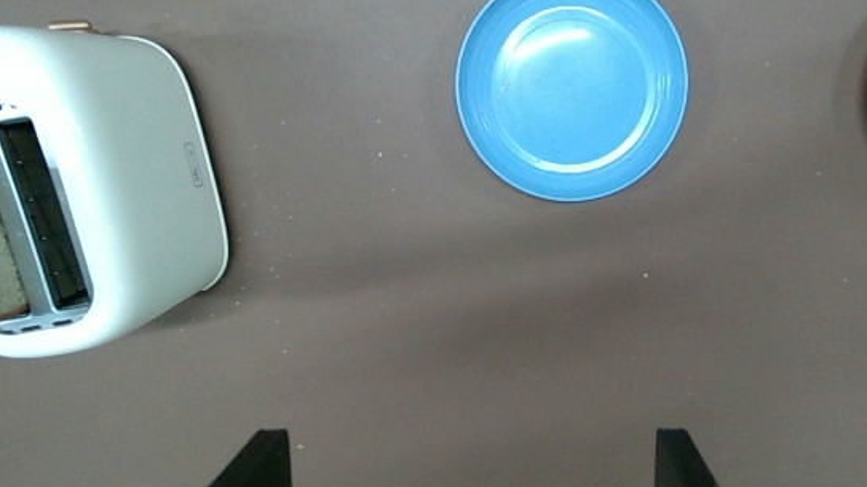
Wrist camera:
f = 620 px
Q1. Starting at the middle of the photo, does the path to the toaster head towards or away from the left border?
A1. Towards

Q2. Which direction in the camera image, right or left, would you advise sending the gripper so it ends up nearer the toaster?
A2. Left

